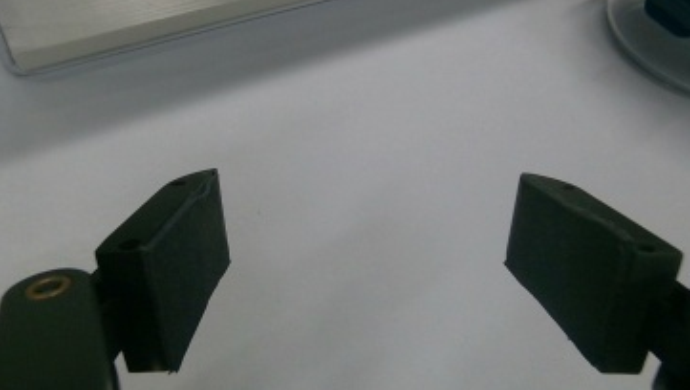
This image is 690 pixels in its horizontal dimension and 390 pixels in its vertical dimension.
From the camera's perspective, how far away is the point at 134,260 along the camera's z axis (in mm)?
70

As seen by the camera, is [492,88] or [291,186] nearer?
[291,186]

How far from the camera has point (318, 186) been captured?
0.189 m

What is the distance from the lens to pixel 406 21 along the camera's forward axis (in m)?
0.265

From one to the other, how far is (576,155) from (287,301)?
0.176 m

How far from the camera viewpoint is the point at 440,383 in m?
0.151

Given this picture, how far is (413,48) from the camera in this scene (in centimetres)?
25.3

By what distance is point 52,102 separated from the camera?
0.189 m

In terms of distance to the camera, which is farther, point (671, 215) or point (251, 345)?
point (671, 215)

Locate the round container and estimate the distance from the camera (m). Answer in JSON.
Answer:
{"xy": [689, 44], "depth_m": 0.301}

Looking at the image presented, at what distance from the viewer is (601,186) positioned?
0.722 ft

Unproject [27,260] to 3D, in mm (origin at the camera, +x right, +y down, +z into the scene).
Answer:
(-117, 24, 149)

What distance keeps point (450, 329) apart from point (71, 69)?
21.2 centimetres

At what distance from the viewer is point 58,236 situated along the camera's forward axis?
0.156 m

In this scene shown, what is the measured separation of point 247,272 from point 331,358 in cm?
4.6

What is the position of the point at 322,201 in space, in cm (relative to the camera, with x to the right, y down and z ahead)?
(-1.0, 0.3, 18.5)

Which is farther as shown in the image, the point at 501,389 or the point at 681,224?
the point at 681,224

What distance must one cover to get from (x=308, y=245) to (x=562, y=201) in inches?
4.16
